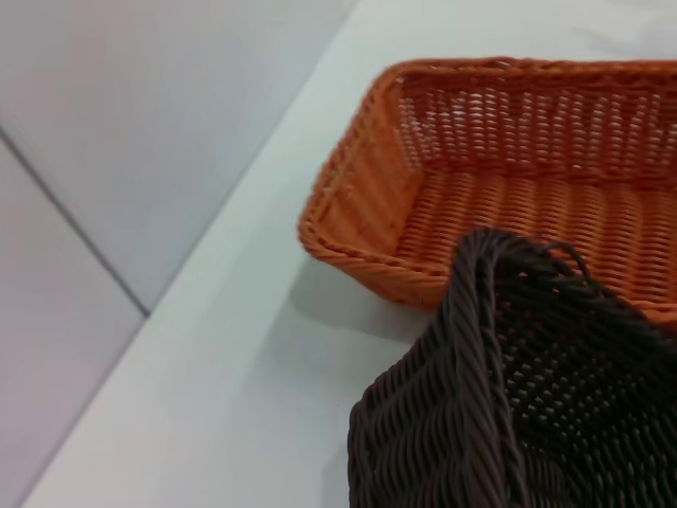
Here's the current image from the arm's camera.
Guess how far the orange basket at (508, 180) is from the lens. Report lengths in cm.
57.2 cm from the camera.
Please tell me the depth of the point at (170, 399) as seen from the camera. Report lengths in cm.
52.3 cm from the camera.
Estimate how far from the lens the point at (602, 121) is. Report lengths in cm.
Roughly 51.4 cm from the viewpoint.
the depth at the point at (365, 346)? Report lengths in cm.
Estimated at 51.0 cm.
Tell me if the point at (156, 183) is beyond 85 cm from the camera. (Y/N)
N.
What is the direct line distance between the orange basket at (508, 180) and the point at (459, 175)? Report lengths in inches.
I'd say 1.7 in.
